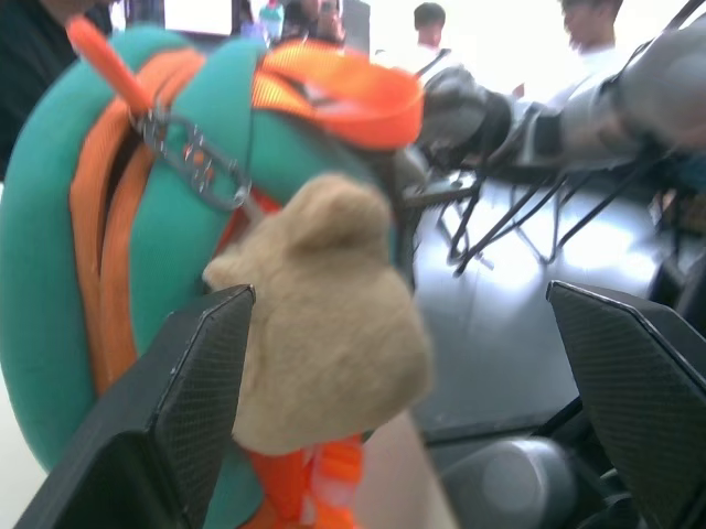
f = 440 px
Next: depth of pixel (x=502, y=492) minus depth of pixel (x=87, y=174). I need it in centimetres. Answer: 28.7 cm
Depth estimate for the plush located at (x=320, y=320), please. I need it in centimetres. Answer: 10.8 cm
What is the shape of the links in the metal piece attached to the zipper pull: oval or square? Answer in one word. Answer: Oval
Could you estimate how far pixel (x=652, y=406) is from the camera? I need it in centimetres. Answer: 6.9 cm
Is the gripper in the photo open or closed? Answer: It is open.
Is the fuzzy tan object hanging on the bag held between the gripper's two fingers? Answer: No, it is not held between the fingers.
